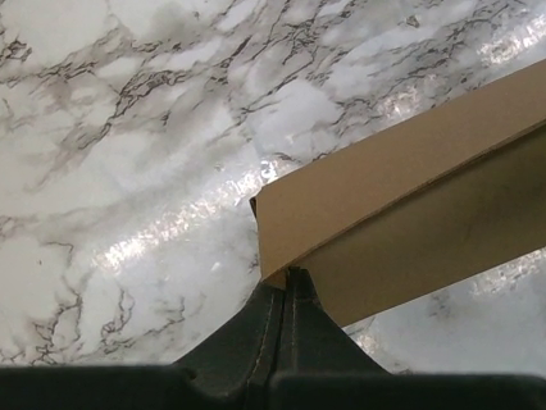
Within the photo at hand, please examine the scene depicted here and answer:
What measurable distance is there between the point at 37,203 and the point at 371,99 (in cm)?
18.1

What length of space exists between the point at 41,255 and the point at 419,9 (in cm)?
23.1

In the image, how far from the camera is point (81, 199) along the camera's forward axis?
269 millimetres

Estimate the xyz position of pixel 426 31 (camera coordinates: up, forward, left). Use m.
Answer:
(0.085, 0.243, -0.075)

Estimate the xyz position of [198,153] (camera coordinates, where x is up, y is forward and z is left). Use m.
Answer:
(0.026, 0.260, 0.038)

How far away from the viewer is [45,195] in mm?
271

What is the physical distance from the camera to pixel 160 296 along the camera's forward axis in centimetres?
26.5

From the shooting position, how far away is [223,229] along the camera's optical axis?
0.259 m

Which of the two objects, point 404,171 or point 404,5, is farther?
point 404,5

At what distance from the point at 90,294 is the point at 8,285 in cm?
4.5

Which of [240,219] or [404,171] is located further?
[240,219]

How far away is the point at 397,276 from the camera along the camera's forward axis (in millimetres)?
166

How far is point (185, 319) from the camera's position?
0.864 feet

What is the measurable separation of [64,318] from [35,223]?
0.052m

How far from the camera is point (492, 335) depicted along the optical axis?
243 millimetres

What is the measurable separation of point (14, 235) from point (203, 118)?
11.8 centimetres

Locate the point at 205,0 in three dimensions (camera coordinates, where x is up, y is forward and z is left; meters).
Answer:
(0.103, 0.257, 0.033)

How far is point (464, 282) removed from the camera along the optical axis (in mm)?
244

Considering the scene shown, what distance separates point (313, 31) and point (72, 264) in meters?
0.173

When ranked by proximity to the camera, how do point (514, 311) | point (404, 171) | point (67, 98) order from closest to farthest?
point (404, 171) < point (514, 311) < point (67, 98)

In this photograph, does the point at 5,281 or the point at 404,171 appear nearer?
the point at 404,171

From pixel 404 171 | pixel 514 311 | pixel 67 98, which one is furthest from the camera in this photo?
pixel 67 98

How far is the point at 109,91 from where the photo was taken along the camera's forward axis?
0.869 feet
